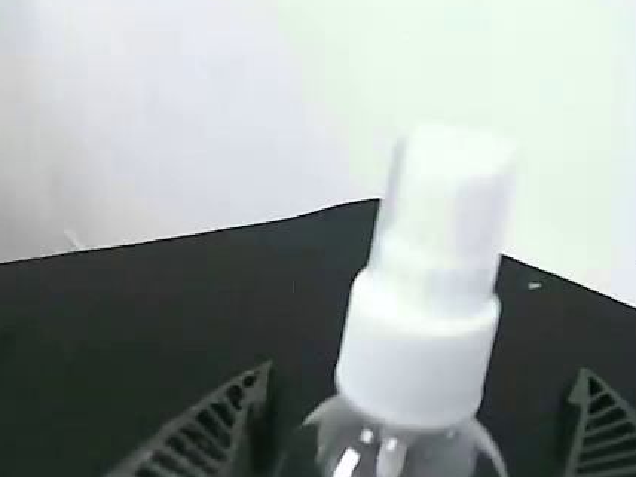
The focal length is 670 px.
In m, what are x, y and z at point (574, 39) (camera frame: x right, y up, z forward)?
(0.154, 0.120, 0.408)

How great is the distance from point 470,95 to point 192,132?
1.232ft

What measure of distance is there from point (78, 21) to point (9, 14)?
168 millimetres

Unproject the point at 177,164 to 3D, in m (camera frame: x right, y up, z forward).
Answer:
(-0.164, 0.087, 0.802)

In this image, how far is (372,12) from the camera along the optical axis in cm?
52.7

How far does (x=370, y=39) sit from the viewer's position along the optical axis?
0.534 m

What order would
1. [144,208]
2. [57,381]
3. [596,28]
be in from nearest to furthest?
[57,381]
[596,28]
[144,208]

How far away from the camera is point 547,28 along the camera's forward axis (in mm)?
420

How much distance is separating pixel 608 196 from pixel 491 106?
103 mm

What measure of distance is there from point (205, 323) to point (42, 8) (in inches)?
32.17

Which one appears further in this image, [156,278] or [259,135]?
[259,135]

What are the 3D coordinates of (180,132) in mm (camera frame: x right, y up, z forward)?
(-156, 119, 778)

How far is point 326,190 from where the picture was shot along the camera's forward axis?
0.615 m

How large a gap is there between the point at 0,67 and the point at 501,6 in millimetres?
867

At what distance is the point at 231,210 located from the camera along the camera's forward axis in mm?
742

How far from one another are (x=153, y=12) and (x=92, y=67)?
0.609 ft

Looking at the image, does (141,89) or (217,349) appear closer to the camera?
(217,349)

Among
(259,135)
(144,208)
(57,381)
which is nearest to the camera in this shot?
(57,381)

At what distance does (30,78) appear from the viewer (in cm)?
103.8

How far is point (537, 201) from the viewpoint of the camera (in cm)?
45.0

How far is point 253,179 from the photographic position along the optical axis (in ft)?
2.284

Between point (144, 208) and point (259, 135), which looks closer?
point (259, 135)

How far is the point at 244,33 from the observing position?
0.647 m
